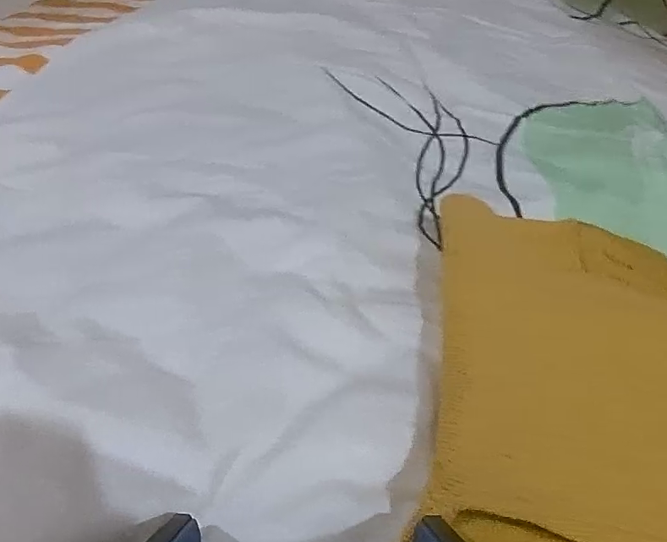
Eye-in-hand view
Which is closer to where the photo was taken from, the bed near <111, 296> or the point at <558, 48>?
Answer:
The bed near <111, 296>.
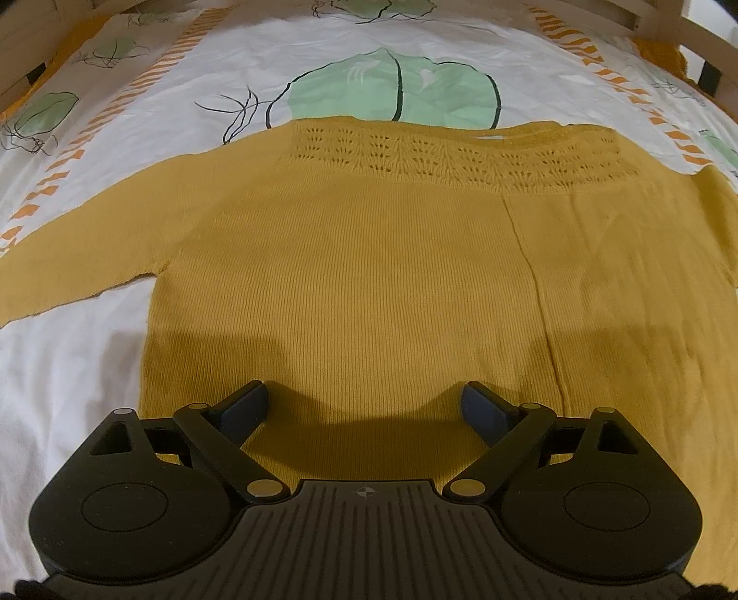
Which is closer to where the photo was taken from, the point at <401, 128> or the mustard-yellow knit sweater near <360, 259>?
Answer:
The mustard-yellow knit sweater near <360, 259>.
